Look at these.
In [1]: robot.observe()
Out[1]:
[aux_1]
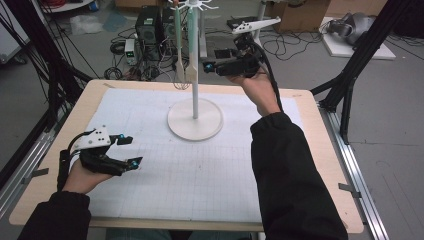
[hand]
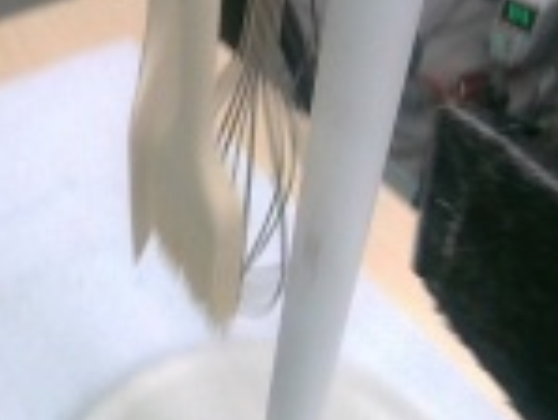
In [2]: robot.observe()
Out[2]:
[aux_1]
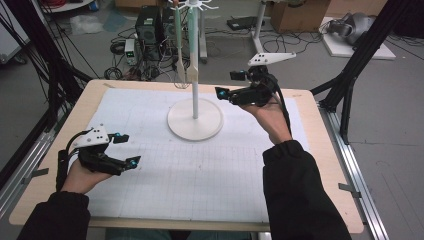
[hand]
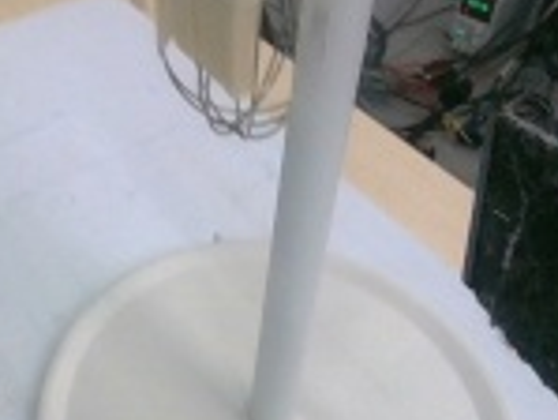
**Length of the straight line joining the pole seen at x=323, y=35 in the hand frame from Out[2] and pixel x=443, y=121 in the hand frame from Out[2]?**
About 55.3 inches.

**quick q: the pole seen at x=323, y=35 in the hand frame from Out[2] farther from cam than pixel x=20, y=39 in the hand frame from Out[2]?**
No.

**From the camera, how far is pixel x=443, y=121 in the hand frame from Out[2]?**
About 62.9 inches.

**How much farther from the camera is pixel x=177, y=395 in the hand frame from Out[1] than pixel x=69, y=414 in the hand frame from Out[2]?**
2.3 inches.

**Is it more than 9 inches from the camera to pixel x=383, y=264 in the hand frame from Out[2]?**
Yes.

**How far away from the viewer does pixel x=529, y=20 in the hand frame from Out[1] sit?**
About 65.1 inches.

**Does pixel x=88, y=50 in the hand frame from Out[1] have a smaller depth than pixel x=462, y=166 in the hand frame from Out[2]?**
Yes.

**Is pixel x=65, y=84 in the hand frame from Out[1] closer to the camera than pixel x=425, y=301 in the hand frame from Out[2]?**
No.

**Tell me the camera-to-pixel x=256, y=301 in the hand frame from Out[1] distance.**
About 18.9 inches.

